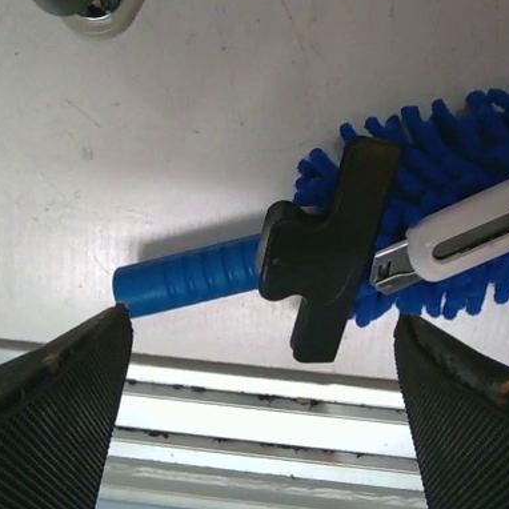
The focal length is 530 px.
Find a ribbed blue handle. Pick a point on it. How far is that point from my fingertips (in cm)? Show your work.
Where the fingertips would meet: at (263, 323), depth ≈ 14.9 cm
Ribbed blue handle: at (212, 272), depth ≈ 23.0 cm
Forward = object depth - fingertip depth = 23.0 - 14.9 = 8.1 cm
Right of the fingertips ≈ -2.3 cm
Down from the fingertips ≈ -1.3 cm
Total distance = √(forward² + right² + down²) = √(8.1² + (-2.3)² + (-1.3)²) = 8.5 cm
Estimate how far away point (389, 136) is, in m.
0.209
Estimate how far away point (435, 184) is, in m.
0.209
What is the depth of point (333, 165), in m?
0.220
